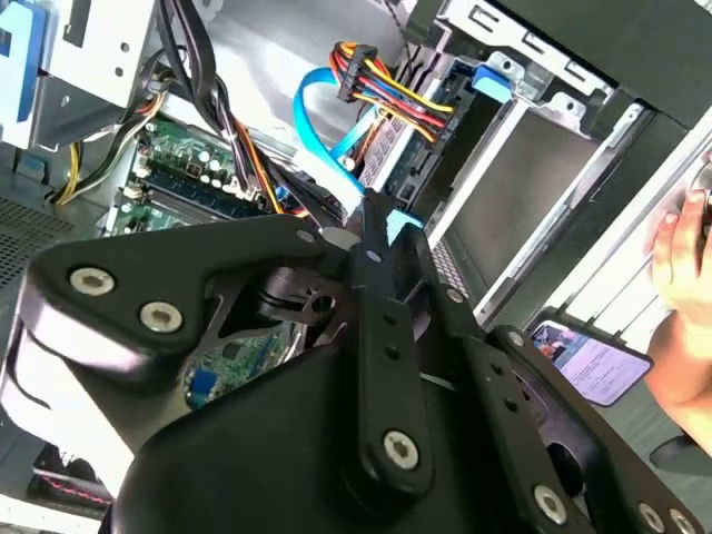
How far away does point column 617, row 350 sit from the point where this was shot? 46.4cm
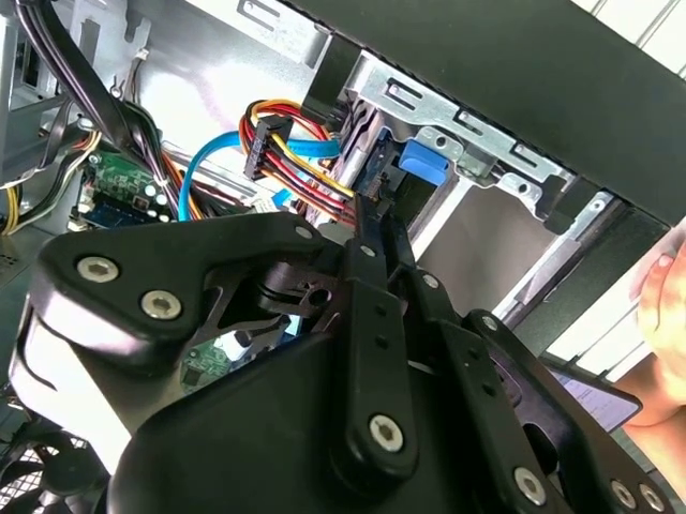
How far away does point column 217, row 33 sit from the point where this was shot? 26.9cm
